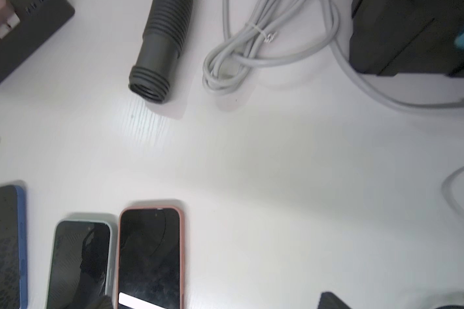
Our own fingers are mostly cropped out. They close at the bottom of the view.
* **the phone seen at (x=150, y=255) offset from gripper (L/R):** 71 mm left
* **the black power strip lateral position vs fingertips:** 225 mm left
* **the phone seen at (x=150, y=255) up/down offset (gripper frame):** 86 mm down
